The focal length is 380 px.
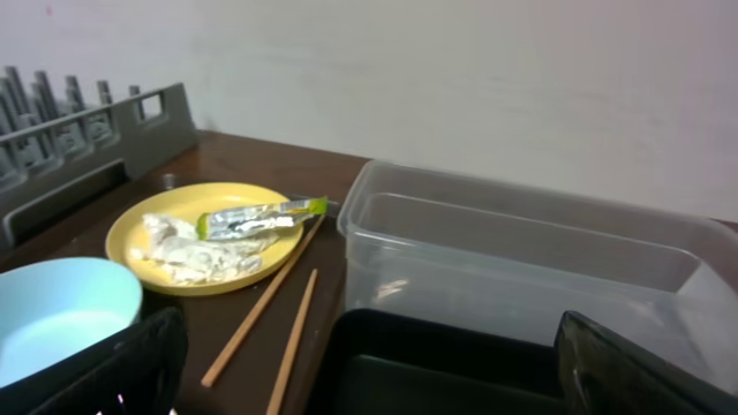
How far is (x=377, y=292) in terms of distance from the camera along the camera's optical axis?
28.9 cm

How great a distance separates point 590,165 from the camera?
0.559m

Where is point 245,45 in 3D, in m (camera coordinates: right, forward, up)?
(-0.189, 0.582, 0.251)

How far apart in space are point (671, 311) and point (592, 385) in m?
0.246

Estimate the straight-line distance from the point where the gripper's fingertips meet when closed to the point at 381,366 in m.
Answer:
0.207

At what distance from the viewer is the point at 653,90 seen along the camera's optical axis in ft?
1.625

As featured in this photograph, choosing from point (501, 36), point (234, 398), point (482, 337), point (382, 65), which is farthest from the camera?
point (382, 65)

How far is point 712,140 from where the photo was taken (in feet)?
1.665

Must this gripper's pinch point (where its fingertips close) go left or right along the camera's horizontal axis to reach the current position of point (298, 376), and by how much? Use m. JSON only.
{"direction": "left", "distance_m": 0.048}

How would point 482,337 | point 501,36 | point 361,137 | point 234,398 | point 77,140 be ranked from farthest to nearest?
point 361,137 → point 501,36 → point 77,140 → point 482,337 → point 234,398

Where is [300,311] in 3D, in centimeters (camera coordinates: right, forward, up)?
(-5.5, 31.6, -9.0)

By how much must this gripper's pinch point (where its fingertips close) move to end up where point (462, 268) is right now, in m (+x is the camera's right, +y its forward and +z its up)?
(0.067, 0.161, -0.008)

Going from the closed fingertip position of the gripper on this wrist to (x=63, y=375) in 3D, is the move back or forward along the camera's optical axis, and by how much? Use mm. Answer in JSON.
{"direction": "back", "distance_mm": 33}

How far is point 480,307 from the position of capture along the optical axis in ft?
0.923

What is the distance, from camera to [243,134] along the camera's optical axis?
65.5cm

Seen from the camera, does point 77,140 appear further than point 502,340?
Yes

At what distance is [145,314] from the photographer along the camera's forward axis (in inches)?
11.89

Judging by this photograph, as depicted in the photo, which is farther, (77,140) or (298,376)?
(77,140)

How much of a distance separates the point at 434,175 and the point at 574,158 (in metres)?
0.323

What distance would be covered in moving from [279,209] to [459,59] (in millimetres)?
340

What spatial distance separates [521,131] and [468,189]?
257 millimetres

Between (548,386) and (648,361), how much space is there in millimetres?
242

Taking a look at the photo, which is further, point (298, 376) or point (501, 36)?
point (501, 36)

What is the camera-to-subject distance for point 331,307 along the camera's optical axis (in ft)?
1.073

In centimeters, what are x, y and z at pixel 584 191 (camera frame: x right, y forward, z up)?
(34.0, 58.0, 2.2)

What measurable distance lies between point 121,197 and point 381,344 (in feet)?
1.203

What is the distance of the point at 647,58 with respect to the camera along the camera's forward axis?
0.481 m
